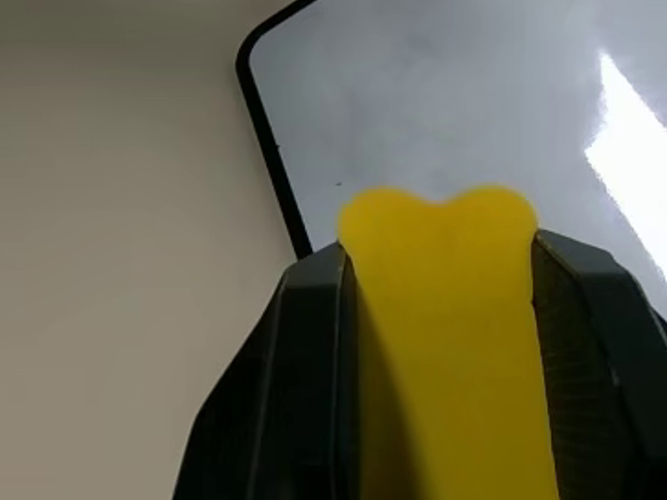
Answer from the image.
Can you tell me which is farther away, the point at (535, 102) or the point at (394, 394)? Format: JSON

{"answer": "point at (535, 102)"}

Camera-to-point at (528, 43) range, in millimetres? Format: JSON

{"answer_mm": 182}

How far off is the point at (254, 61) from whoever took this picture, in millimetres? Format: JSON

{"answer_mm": 227}

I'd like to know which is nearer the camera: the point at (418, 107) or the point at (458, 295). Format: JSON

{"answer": "point at (458, 295)"}

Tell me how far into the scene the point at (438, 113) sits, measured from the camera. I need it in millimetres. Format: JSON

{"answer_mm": 187}

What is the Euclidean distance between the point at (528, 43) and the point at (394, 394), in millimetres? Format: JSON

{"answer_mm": 125}

